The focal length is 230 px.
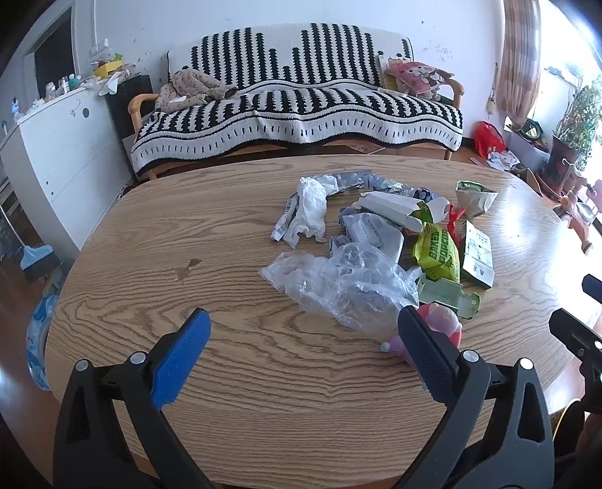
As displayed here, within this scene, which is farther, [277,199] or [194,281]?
[277,199]

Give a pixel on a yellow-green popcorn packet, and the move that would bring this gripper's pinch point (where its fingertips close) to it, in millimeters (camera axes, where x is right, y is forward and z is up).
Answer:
(438, 252), offset (144, 83, 26)

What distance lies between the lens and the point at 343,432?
0.14 meters

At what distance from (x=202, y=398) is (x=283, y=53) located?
4.966 ft

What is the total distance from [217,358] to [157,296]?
0.385 feet

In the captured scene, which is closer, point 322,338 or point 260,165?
point 322,338

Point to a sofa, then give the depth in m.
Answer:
(297, 109), 0.806 m

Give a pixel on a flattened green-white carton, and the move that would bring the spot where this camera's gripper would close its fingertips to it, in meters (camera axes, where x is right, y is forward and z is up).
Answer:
[478, 254], offset (0.241, 0.118, 0.021)

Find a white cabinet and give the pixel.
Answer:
[63,150]

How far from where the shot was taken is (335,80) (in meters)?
1.10

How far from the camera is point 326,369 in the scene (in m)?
0.19

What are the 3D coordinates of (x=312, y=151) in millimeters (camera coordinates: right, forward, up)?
(42, 899, 381)

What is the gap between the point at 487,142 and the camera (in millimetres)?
1475

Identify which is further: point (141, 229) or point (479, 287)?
point (141, 229)

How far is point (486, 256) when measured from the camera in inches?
9.76

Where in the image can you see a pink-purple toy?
(444, 327)

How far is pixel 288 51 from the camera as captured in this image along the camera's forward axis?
3.300ft

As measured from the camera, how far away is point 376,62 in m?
1.05

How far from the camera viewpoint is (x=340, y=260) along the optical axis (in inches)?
8.09

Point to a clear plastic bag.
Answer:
(349,285)

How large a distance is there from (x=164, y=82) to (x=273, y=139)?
1143mm

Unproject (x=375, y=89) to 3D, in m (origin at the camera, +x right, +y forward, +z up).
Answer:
(0.433, 1.089, 0.907)

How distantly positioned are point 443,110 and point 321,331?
1.18 meters
